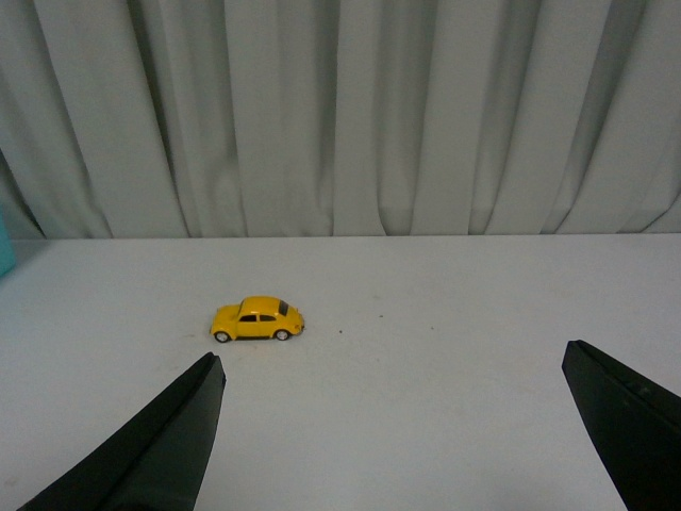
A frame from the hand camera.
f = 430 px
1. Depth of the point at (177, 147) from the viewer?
The point at (177, 147) sits about 605 mm away.
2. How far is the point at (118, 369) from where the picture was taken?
The depth is 459 mm.
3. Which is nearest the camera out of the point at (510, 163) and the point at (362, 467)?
That would be the point at (362, 467).
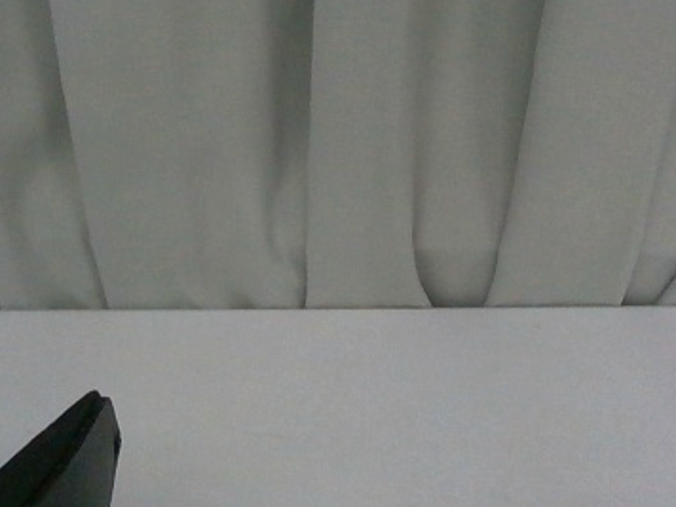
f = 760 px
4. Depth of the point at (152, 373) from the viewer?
The point at (152, 373) sits about 502 mm away.
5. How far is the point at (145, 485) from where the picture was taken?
The depth is 424 mm.
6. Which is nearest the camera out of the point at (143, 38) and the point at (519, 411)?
That would be the point at (143, 38).
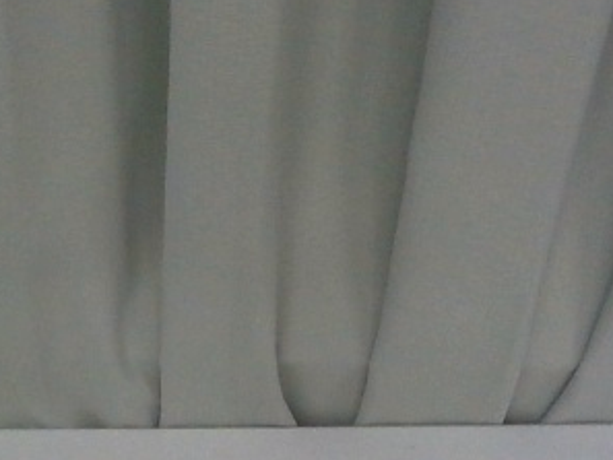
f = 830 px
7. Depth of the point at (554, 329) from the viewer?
The point at (554, 329) sits about 521 mm away.
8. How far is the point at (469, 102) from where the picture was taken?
The depth is 418 mm.
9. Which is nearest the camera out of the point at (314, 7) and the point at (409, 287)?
That would be the point at (314, 7).
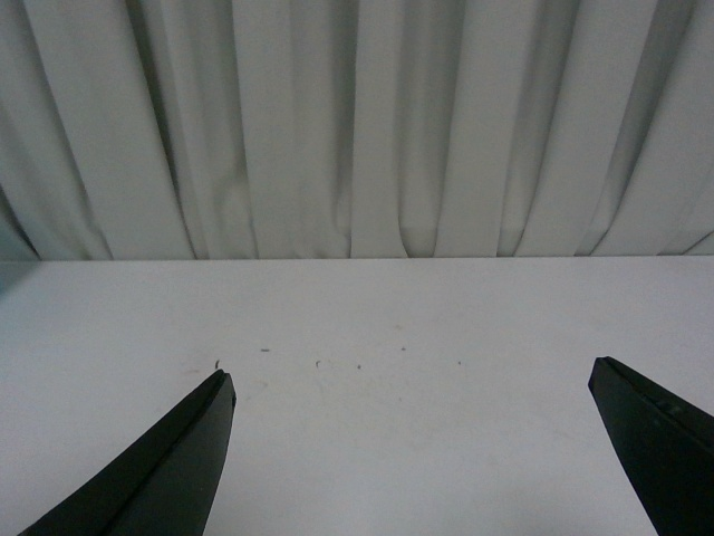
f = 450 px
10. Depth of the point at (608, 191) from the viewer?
The point at (608, 191) sits about 630 mm away.
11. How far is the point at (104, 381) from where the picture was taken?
The depth is 471 mm.
